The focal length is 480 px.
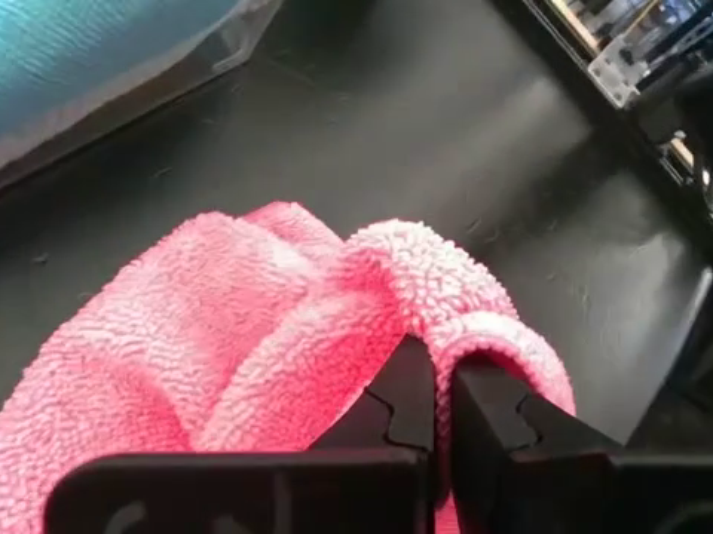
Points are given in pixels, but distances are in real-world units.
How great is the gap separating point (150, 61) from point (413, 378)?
0.160 m

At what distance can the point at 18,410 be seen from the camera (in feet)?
0.449

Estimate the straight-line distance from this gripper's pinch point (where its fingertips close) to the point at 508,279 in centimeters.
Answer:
18.4

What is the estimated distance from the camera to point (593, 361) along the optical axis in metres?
0.283

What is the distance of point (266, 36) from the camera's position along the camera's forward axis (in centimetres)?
26.8

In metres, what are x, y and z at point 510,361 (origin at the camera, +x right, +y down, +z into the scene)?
(0.029, 0.018, 0.088)

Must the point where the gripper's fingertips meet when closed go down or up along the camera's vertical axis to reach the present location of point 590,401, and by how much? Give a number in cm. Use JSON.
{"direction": "down", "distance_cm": 5.7}

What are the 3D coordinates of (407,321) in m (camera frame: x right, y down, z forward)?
(0.011, 0.011, 0.102)

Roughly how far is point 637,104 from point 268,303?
44.6 centimetres

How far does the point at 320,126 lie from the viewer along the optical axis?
257 millimetres

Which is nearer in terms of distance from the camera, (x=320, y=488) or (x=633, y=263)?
(x=320, y=488)

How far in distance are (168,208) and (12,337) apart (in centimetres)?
6.9

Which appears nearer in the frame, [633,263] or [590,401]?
[590,401]

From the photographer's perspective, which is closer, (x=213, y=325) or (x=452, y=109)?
(x=213, y=325)

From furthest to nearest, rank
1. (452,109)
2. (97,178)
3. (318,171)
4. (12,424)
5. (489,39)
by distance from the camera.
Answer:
(489,39)
(452,109)
(318,171)
(97,178)
(12,424)

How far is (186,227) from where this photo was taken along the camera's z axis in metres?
0.176

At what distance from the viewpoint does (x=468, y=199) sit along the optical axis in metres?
0.293

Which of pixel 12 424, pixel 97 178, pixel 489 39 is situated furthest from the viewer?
pixel 489 39

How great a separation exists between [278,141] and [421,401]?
0.626 ft

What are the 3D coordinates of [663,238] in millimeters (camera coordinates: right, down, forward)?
(278, -26, 414)

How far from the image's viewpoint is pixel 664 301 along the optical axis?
1.194ft

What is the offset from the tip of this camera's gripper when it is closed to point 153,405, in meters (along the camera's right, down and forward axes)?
(-0.075, 0.019, 0.031)

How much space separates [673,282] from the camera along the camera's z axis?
0.386 m

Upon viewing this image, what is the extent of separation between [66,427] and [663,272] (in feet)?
1.380

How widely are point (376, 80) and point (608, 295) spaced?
8.45 inches

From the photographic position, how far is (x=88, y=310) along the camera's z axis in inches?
6.09

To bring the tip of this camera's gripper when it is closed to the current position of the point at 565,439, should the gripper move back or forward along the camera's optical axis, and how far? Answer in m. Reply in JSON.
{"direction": "back", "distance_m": 0.050}
